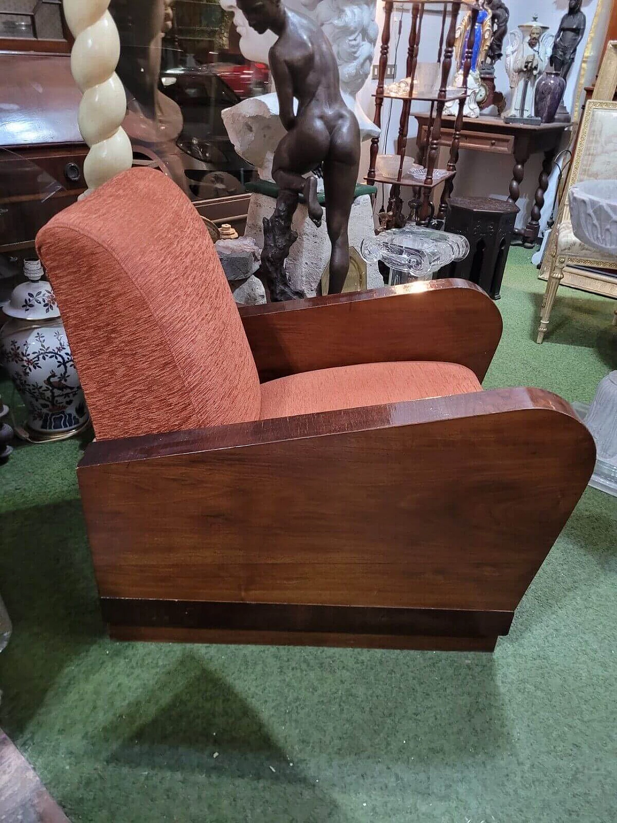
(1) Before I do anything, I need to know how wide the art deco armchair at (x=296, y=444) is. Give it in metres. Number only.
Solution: 0.616
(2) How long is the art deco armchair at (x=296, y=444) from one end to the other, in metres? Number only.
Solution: 0.920
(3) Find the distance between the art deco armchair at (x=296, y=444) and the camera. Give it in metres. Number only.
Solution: 1.126
